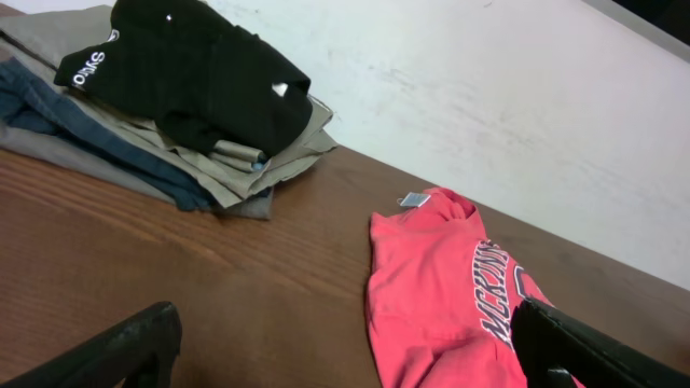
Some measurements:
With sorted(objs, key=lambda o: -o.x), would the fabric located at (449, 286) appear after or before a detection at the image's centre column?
Before

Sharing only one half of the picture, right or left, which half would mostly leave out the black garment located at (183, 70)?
Right

